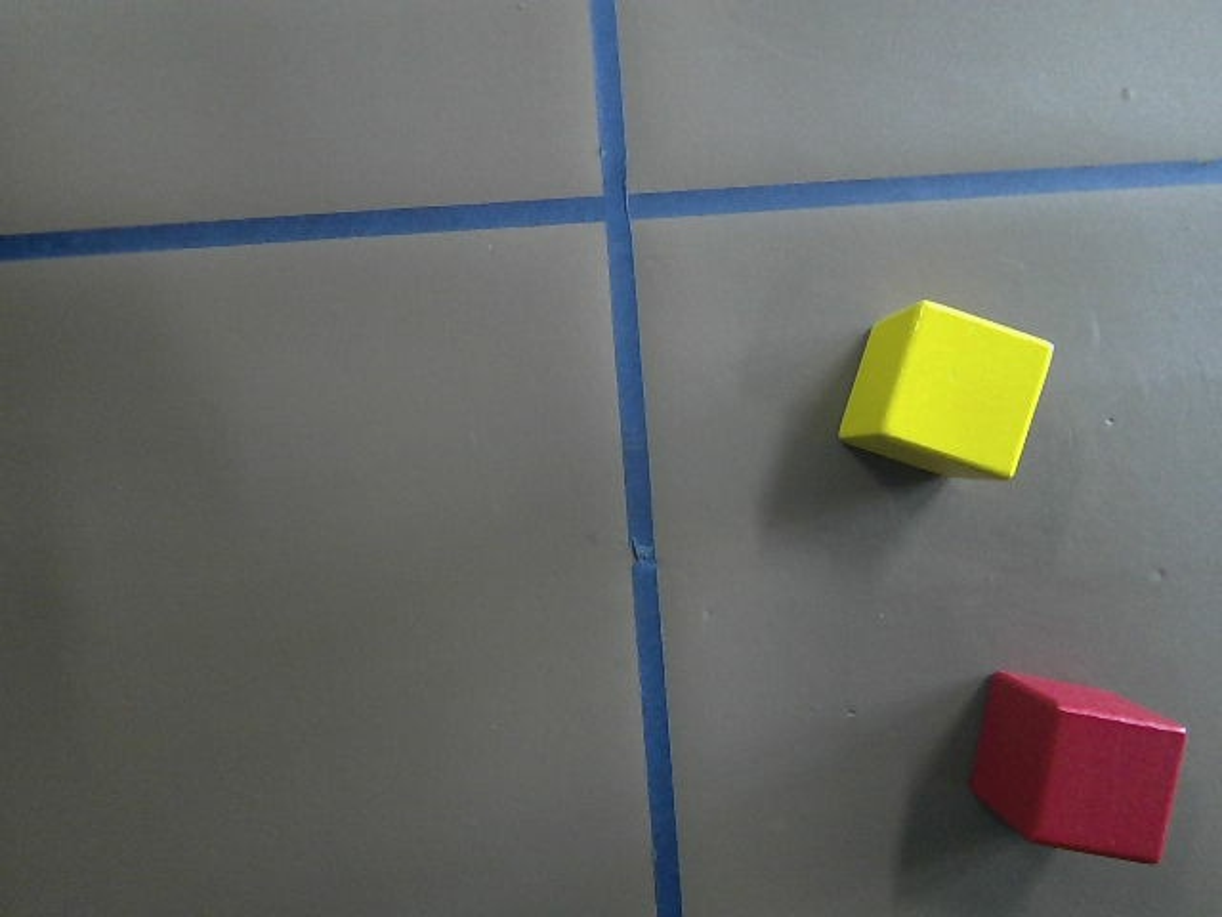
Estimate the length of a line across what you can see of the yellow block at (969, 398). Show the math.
Physical size ≈ 6.2 cm
Opposite edges: (862, 364), (1031, 418)
Size in the image = √((1031 − 862)² + (418 − 364)²) = 177 px
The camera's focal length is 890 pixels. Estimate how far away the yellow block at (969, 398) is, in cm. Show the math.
Depth = focal length × physical size / size in the image = 890 × 6.2 / 177 = 31.2 cm
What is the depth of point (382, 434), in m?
0.34
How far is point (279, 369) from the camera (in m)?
0.34
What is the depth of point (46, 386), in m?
0.33
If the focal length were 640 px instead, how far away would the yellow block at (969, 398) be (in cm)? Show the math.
Depth = focal length × physical size / size in the image = 640 × 6.2 / 177 = 22.4 cm
